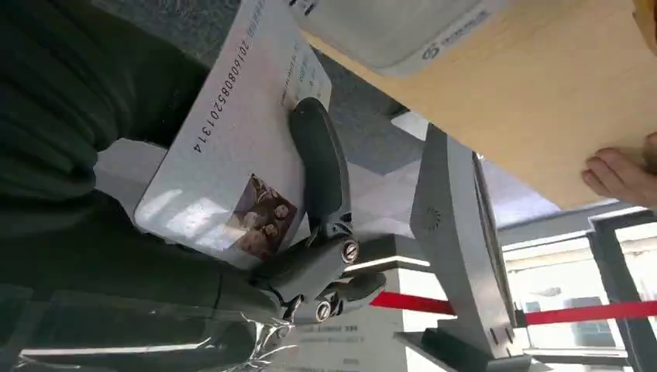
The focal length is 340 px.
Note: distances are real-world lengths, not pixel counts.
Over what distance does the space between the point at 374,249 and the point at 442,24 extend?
345.1cm

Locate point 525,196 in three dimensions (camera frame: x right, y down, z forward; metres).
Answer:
(1.597, 0.064, 2.708)

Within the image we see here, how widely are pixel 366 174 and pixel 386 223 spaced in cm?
106.6

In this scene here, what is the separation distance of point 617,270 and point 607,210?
0.515 meters

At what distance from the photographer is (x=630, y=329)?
256.3 cm

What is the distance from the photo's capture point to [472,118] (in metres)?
0.276

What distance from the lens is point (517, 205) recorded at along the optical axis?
9.533ft

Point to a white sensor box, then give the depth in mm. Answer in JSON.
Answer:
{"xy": [388, 27], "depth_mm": 160}

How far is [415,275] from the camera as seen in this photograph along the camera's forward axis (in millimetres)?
3314

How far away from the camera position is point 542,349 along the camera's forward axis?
123.72 inches

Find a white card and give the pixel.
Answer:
[225, 146]

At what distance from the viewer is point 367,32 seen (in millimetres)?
162

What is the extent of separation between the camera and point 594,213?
2.974 metres

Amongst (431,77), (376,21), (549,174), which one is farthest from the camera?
(549,174)

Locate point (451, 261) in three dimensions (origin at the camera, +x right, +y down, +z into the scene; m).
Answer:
(0.422, 0.253, 1.157)

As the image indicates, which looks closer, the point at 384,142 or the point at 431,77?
the point at 431,77

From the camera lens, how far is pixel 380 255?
343.3 centimetres

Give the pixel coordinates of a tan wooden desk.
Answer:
(542, 94)

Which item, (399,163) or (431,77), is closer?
(431,77)

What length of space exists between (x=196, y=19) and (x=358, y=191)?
1.568 meters
